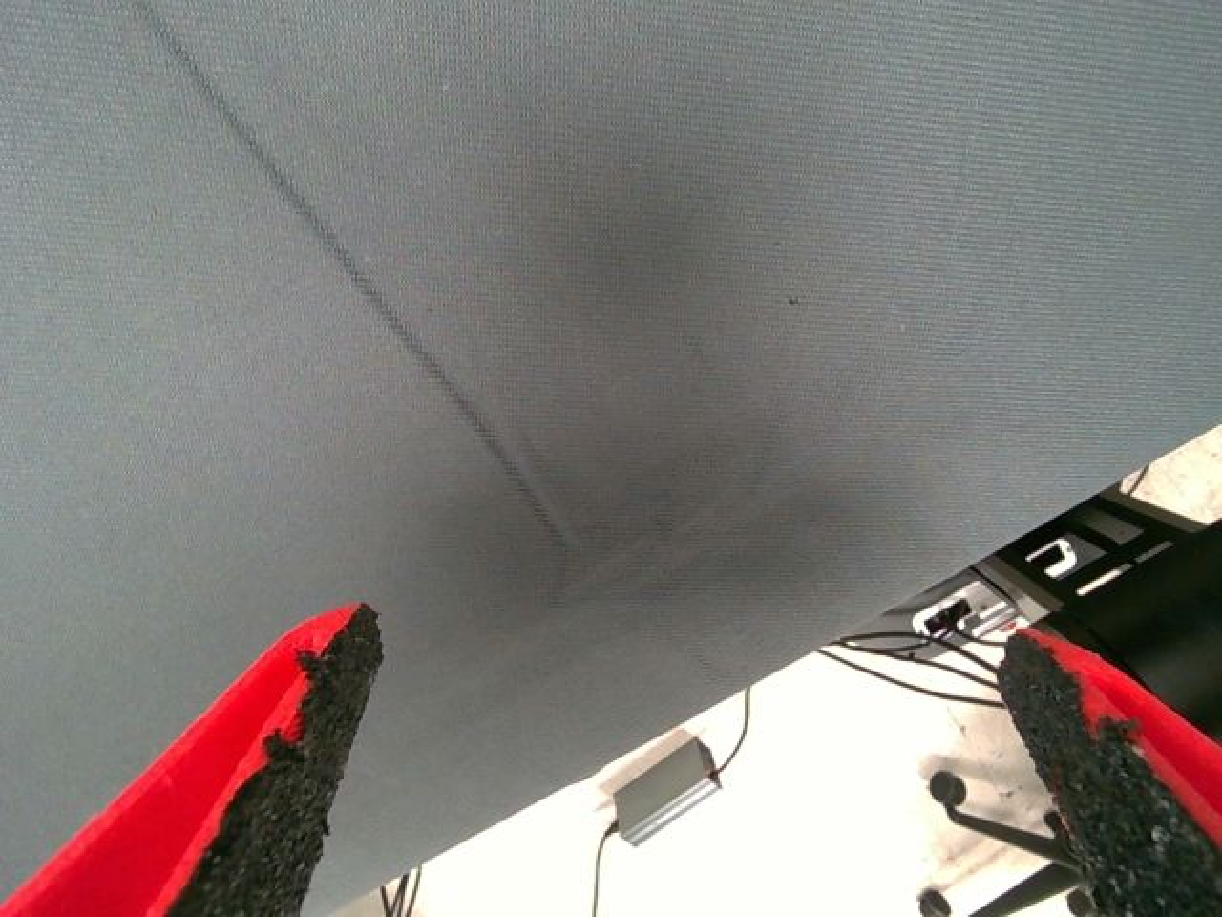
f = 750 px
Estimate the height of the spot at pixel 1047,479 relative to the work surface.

0mm

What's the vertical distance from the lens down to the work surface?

149mm

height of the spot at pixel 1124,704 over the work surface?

97mm

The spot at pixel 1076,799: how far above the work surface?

98mm

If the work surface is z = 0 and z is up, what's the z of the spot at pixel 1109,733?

99mm

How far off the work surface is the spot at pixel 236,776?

97mm

